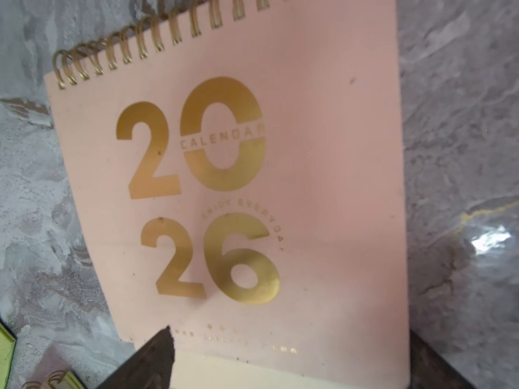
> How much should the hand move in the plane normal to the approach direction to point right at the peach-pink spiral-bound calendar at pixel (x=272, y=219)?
0.4 centimeters left and 3.7 centimeters up
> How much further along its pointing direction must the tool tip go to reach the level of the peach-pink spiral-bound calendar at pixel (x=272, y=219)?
2.7 centimeters
